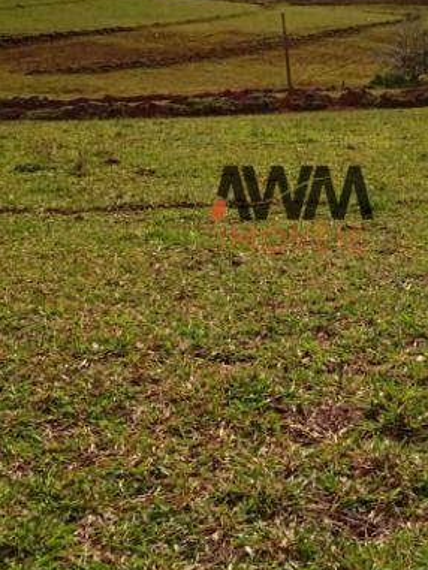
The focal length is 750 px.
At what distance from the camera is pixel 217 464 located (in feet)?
25.2

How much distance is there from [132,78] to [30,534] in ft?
196

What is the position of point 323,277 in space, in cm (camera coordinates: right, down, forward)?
(184, -14, 1249)

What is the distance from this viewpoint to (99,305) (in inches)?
459

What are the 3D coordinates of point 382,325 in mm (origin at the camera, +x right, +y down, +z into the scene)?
(2333, 546, 10405)

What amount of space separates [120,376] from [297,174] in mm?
12227

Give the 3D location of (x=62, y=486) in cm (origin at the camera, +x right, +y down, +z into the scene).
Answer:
(-141, 186, 747)

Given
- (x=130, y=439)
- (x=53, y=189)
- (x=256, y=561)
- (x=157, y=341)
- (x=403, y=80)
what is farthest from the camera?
(x=403, y=80)

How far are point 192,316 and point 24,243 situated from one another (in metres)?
5.54

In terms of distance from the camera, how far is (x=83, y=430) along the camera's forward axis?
27.6 ft

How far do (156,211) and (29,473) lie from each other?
10.4 meters

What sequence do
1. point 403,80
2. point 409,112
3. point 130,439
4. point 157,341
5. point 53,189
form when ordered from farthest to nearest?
point 403,80 > point 409,112 > point 53,189 > point 157,341 > point 130,439

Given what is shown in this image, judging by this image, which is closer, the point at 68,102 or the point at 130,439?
the point at 130,439

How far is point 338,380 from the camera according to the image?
9.06m

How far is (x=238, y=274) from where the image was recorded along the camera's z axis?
12888mm

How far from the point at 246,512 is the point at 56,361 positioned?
384 centimetres

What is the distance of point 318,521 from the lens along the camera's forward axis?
269 inches

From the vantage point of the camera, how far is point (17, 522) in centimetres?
703

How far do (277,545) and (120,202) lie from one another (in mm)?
12705

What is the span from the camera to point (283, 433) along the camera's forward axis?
26.7 ft

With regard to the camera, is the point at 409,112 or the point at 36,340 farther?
the point at 409,112

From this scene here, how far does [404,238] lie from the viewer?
47.3ft

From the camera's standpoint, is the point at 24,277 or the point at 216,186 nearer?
the point at 24,277
